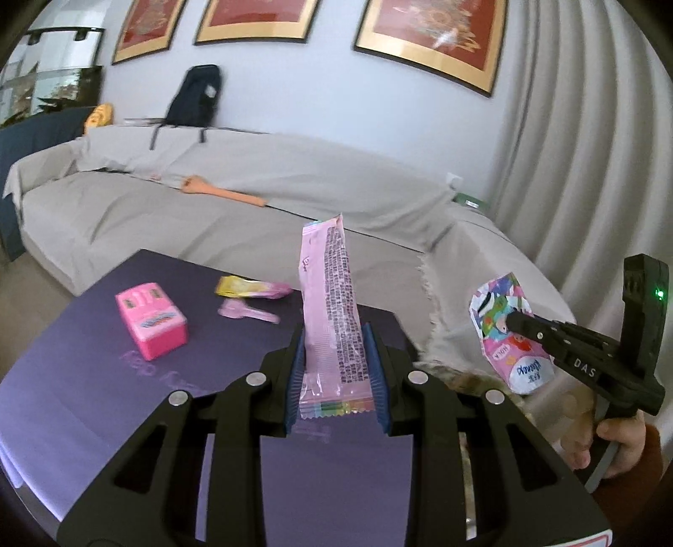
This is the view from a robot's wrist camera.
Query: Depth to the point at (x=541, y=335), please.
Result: 14.7 cm
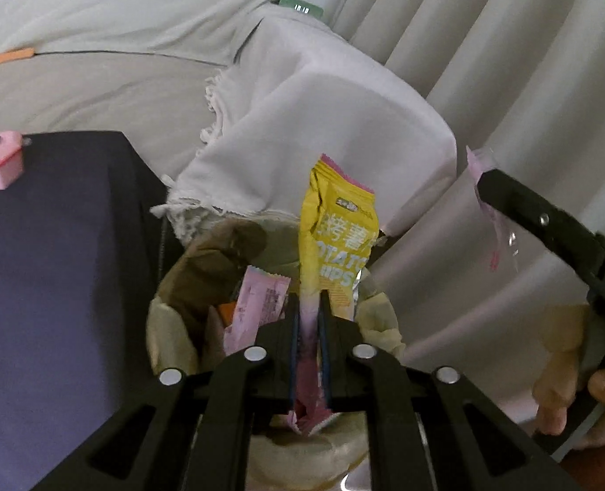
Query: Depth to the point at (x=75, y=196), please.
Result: 18.0 cm
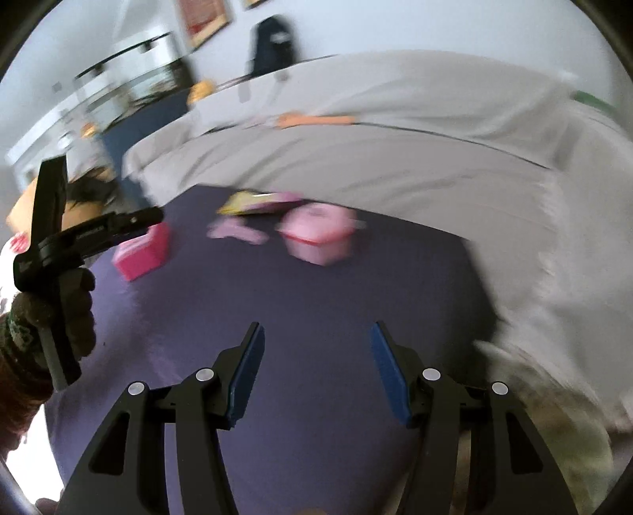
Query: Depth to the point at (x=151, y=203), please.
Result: 161.0 cm
